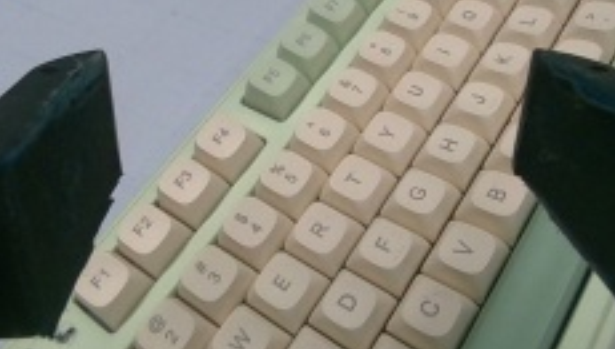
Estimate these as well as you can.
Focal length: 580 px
- farther of the point at x=469, y=201 and the point at x=174, y=94: The point at x=174, y=94
- farther of the point at x=563, y=329 and the point at x=201, y=9: The point at x=201, y=9
- measured depth of the point at x=411, y=251: 16.0 cm
- the point at x=411, y=174 distance from lens: 17.2 cm
